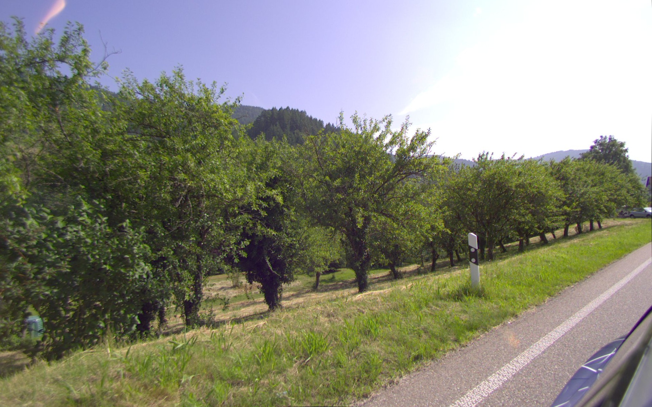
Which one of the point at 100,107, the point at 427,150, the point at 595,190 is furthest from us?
the point at 595,190

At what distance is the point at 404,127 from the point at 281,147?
179 inches

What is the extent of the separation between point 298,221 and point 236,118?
607 cm

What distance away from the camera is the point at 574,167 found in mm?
21933

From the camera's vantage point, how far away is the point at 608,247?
11.7m

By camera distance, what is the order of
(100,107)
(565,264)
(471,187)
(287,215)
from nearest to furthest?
(100,107) < (565,264) < (287,215) < (471,187)

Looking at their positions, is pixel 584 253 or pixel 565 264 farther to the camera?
pixel 584 253

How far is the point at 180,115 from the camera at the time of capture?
7.25 meters

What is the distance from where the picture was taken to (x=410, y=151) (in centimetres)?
947

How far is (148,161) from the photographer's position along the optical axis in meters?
6.35

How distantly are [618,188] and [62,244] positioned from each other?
3347cm

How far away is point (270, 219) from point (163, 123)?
514 centimetres

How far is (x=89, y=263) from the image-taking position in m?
5.23

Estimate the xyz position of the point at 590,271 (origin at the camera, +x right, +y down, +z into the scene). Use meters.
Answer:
(6.03, 1.56, 7.57)

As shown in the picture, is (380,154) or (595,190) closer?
(380,154)

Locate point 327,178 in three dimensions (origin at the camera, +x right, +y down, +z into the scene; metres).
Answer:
(0.16, -0.53, 8.77)

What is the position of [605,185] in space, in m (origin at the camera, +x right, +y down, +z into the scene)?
(18.76, -0.90, 22.25)

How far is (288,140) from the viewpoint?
11.9 metres

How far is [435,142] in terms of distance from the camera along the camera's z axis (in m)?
9.46

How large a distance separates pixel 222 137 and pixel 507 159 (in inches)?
550

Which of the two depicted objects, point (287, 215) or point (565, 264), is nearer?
point (565, 264)

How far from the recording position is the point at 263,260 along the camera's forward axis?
13746 mm

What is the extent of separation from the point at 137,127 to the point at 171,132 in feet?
3.88
